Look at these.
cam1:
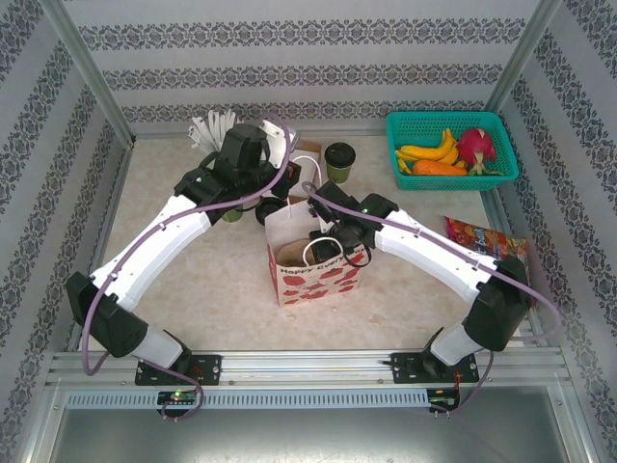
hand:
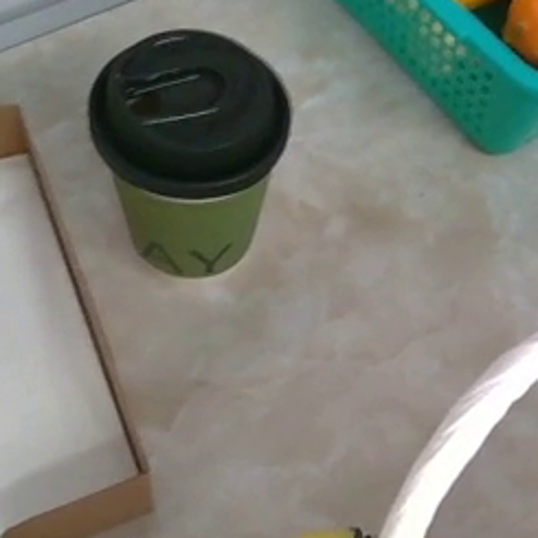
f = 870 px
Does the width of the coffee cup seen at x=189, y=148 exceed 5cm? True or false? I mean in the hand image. true
